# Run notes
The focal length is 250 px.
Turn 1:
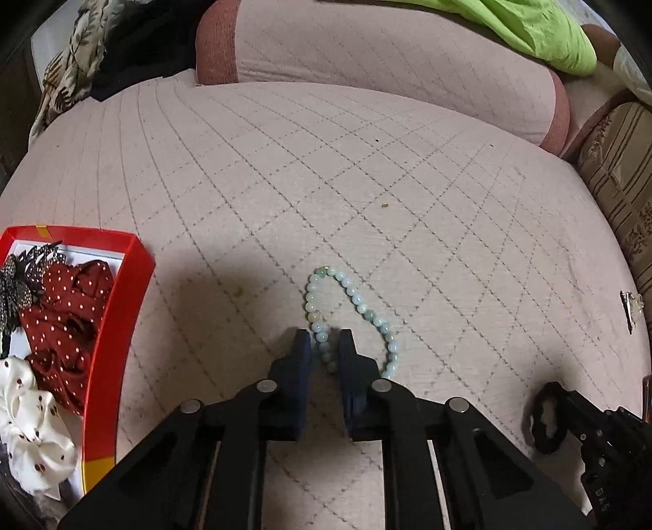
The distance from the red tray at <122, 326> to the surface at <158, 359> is 0.027 m.
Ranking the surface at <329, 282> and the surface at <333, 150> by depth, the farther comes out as the surface at <333, 150>.
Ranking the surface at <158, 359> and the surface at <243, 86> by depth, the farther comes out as the surface at <243, 86>.
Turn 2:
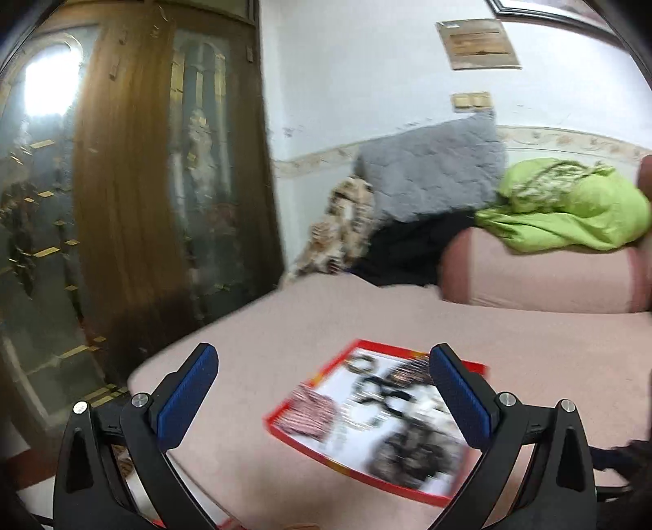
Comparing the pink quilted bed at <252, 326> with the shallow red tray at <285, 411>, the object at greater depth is the pink quilted bed.
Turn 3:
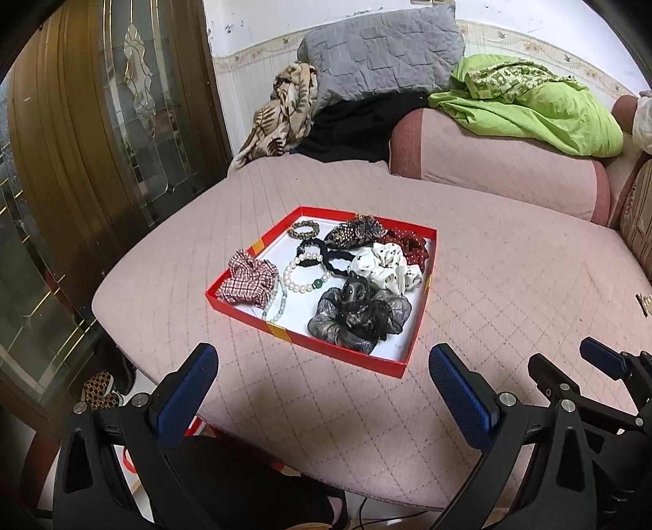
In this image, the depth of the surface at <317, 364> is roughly 0.252 m.
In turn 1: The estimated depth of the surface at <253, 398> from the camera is 0.071 m.
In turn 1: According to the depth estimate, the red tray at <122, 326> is 0.100 m from the camera.
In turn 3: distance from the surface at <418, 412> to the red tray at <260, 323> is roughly 0.194 m
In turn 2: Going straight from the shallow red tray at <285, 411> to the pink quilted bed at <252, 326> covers 0.376 m.
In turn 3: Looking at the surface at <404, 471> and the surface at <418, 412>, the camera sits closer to the surface at <404, 471>.
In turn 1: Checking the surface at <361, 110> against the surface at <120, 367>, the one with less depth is the surface at <120, 367>.
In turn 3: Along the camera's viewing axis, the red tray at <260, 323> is 0.276 m out.
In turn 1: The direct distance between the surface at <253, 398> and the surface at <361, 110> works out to 0.297 m.
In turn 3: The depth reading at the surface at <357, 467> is 0.175 m.
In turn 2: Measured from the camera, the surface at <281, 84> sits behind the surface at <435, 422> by 0.911 m.
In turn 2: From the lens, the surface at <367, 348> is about 0.476 m away.
